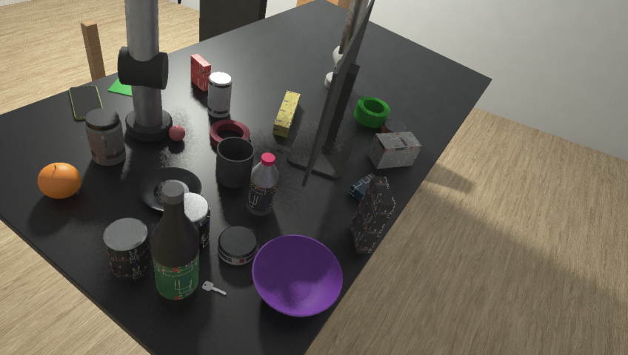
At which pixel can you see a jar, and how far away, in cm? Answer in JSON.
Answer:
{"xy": [105, 136], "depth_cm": 89.1}

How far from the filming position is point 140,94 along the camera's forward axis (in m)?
0.966

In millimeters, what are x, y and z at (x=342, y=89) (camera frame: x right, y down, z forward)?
(73, -227, 1002)

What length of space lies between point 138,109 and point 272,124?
0.384 metres

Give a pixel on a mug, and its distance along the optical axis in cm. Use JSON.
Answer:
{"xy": [234, 169], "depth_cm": 95.1}

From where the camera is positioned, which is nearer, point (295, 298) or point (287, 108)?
point (295, 298)

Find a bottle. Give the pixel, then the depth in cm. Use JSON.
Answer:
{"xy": [175, 251], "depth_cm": 61.9}

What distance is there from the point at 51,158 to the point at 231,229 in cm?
48.1

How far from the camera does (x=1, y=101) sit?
2318 millimetres

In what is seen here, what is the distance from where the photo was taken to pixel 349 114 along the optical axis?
134.7cm

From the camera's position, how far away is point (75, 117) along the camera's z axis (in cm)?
104.3

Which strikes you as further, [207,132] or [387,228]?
[207,132]

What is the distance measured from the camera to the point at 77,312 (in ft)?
5.196

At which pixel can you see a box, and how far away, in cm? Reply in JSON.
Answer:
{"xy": [372, 214], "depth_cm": 85.7}

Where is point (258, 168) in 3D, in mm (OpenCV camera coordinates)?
(-123, -19, 870)

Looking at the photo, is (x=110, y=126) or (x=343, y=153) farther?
(x=343, y=153)

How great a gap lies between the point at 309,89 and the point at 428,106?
470 mm

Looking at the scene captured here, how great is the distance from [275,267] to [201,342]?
0.691ft

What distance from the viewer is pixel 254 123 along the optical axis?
1.197 metres

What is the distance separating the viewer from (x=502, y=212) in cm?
259.0

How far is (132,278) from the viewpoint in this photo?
0.764 metres
